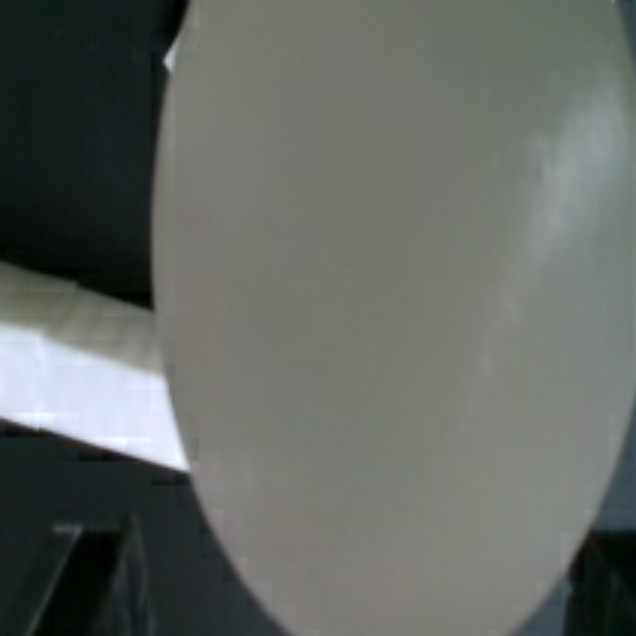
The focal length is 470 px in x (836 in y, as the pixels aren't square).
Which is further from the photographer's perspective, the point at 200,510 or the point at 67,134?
the point at 200,510

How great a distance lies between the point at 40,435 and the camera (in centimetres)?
21.0

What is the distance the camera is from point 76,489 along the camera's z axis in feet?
0.708

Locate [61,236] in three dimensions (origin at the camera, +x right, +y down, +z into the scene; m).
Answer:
(-0.102, -0.018, 0.191)

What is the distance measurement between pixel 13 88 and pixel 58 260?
39mm

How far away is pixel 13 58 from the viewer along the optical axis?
0.176 meters

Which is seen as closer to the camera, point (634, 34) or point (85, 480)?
point (634, 34)

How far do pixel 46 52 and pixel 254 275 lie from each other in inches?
6.16

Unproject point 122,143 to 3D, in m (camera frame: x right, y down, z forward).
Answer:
(-0.075, -0.038, 0.184)

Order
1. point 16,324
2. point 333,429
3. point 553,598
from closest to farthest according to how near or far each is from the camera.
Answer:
point 333,429 < point 16,324 < point 553,598

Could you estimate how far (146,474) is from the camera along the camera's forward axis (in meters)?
0.215

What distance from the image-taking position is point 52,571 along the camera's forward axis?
0.074m

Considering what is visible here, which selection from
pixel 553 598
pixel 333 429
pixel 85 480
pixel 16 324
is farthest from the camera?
pixel 553 598

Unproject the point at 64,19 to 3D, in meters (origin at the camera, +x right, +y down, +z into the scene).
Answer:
(-0.092, -0.061, 0.174)

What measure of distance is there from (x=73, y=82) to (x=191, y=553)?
12.5cm

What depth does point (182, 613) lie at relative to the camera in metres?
0.232

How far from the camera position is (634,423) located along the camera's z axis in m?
0.219

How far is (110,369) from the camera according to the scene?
0.564 feet

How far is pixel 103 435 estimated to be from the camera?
17.7 cm

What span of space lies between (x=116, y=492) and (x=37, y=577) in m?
0.153

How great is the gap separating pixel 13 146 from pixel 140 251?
5.0 centimetres

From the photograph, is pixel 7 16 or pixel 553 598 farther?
pixel 553 598
